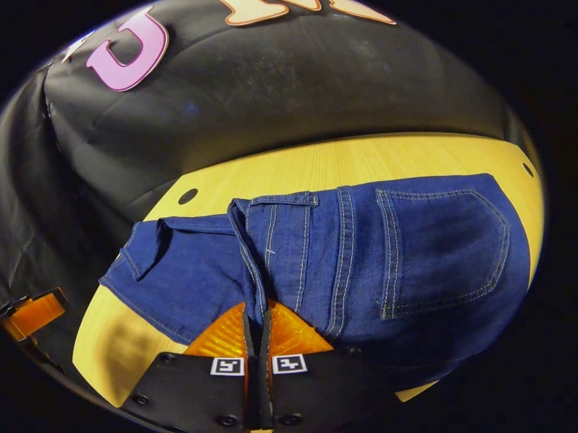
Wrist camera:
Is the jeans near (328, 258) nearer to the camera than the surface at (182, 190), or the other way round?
The jeans near (328, 258) is closest.
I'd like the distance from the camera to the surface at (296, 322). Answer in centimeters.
Its depth is about 10.4 cm.
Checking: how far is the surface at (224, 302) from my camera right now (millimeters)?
Estimated at 149 mm.
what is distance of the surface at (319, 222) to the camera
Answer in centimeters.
Approximately 16.1 cm.
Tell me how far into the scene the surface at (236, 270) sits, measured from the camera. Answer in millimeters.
The camera is 176 mm from the surface at (236, 270).
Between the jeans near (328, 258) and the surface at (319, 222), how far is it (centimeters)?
Around 3.8 cm, point to point.
